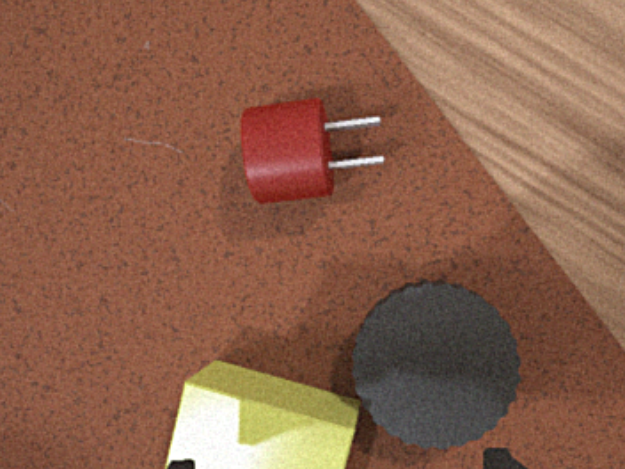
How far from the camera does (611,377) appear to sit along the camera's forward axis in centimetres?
16.5

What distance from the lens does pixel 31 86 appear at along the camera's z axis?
20.0cm

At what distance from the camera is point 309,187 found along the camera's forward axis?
0.161 metres

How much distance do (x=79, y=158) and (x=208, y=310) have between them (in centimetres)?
7.5

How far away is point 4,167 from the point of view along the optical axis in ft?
0.664

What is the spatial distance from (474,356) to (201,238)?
0.343 feet

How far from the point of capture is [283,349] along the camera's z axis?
184mm

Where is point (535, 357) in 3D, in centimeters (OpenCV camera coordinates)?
(7.7, 4.3, 16.9)

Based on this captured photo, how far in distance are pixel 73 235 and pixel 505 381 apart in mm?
164

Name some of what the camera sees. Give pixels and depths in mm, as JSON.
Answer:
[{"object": "plug", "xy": [293, 150], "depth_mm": 157}, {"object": "cap", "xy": [435, 365], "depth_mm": 159}, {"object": "block", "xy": [265, 452], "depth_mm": 156}]

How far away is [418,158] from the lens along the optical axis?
0.176 metres

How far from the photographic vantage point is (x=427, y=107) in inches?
6.90

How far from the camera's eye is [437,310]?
159 mm

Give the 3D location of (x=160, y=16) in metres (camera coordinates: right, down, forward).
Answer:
(-0.055, -0.079, 0.191)

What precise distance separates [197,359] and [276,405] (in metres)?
0.045
